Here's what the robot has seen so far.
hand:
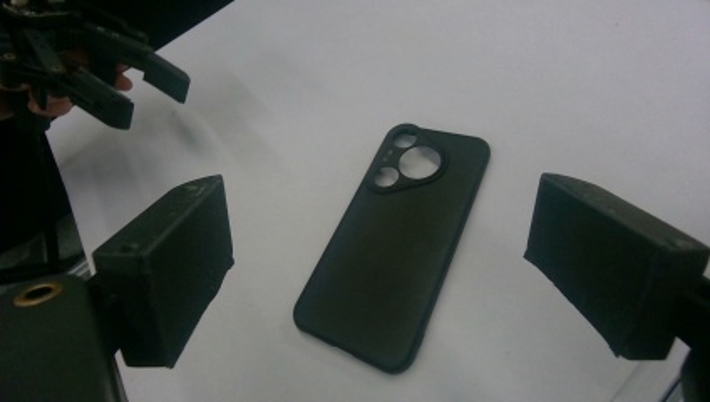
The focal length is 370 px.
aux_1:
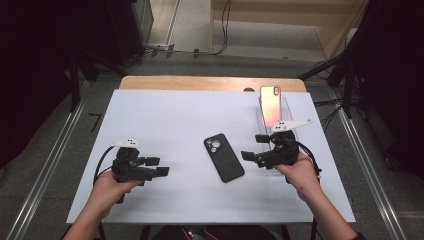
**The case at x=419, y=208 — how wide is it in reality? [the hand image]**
7.7 centimetres

